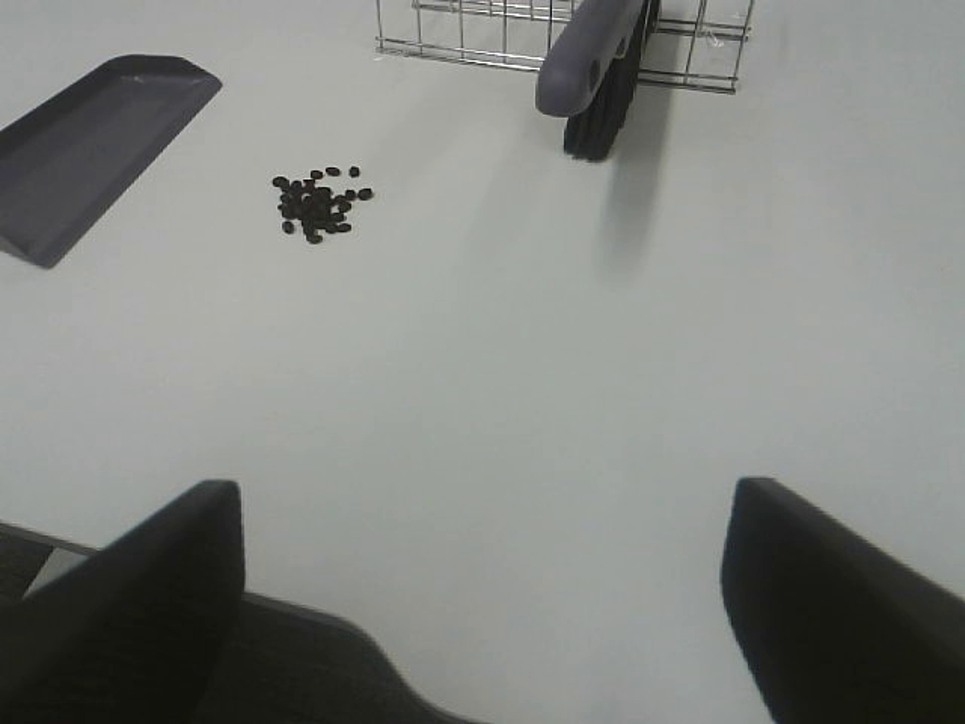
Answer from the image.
1. Looking at the image, how far left or right of the fingertips is the beans at (314, 208)?
1. left: 106 mm
2. right: 106 mm
1
2. How far must the end effector move forward until its tips are level with the beans at (314, 208)?
1. 414 mm
2. 245 mm
1
